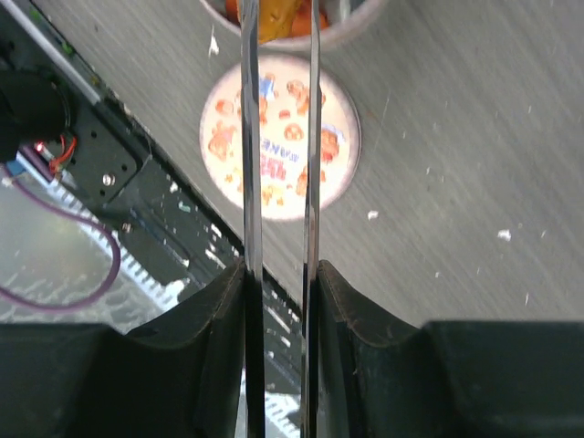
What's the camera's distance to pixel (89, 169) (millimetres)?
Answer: Maybe 347 millimetres.
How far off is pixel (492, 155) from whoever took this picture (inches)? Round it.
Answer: Approximately 11 inches.
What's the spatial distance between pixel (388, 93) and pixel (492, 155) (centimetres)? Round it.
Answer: Roughly 9 centimetres.
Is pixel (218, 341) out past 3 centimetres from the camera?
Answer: yep
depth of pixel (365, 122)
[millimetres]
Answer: Approximately 281 millimetres.
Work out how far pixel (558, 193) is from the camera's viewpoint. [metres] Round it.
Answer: Close to 0.27 metres.
